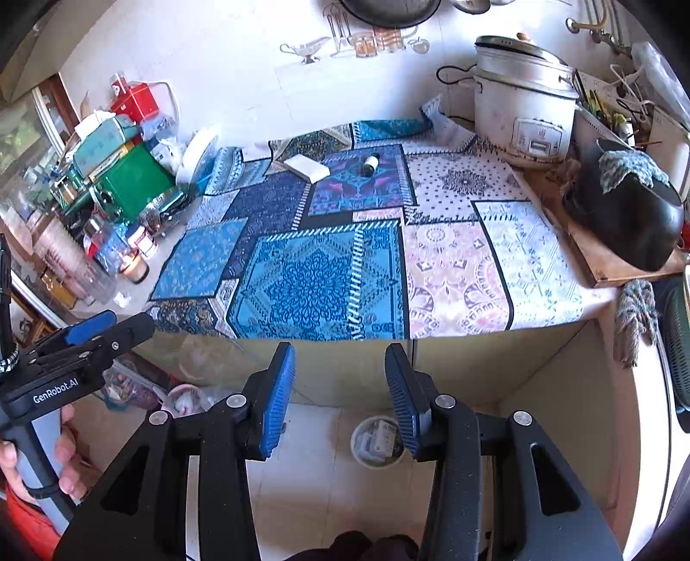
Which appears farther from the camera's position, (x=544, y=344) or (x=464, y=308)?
(x=544, y=344)

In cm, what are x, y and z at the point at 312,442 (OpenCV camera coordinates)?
(-9.7, 61.2, 90.3)

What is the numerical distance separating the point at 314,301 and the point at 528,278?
0.29 m

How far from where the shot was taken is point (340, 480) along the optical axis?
0.79 meters

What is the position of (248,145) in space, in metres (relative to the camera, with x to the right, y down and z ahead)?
(-0.266, -0.419, 0.683)

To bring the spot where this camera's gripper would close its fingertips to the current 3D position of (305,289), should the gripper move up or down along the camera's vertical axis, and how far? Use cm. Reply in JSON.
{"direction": "up", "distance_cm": 3.2}

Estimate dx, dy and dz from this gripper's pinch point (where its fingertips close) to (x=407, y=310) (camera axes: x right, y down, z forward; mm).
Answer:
(81, -8, 175)

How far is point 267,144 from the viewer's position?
2.161 feet

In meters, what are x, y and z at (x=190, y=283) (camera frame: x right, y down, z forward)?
(-0.268, -0.004, 0.435)

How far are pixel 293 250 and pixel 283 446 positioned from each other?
870 mm

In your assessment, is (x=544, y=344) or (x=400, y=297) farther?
(x=544, y=344)

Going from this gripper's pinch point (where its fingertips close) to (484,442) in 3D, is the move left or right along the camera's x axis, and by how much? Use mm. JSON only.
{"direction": "right", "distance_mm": 42}

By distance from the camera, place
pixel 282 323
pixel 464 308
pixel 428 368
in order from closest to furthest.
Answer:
1. pixel 464 308
2. pixel 282 323
3. pixel 428 368

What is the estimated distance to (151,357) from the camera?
2.743 ft

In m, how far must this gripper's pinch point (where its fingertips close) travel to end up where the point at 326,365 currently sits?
0.42

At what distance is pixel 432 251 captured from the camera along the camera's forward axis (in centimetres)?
34.8

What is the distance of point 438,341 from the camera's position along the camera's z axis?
15.22 inches

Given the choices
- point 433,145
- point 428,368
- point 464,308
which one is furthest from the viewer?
point 433,145

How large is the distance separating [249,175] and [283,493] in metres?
1.11

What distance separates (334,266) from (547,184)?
440mm

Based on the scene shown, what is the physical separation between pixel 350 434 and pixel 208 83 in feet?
4.13

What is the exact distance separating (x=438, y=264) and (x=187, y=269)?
44.9cm

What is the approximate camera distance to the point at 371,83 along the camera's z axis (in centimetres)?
51.9

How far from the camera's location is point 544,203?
0.34 metres

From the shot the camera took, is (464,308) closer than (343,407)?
Yes

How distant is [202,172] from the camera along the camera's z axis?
633 millimetres

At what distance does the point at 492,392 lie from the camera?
2.094 feet
